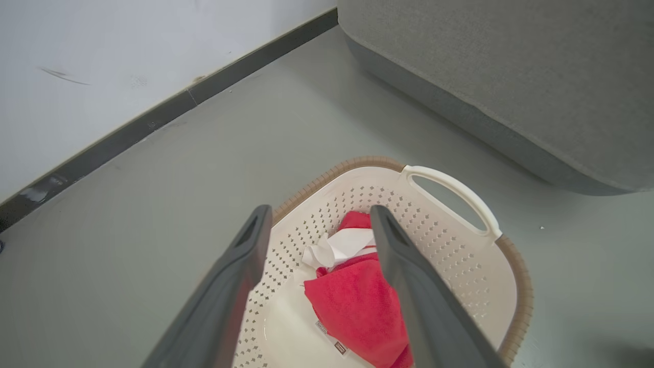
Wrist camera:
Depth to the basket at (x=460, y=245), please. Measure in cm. 27.5
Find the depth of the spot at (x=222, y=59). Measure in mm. 568
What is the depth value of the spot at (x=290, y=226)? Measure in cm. 30.7
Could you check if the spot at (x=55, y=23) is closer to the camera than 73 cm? Yes
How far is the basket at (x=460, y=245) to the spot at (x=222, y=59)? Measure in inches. 23.5
